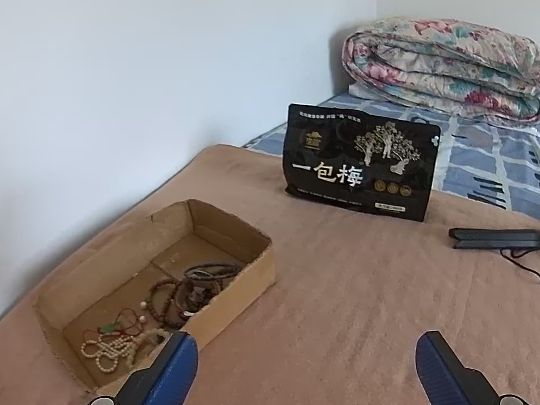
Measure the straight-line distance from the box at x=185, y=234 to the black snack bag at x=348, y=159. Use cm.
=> ~26.3 centimetres
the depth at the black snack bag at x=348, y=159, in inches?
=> 19.7 inches or so.
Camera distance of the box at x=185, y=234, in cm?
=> I'd estimate 46.6 centimetres.
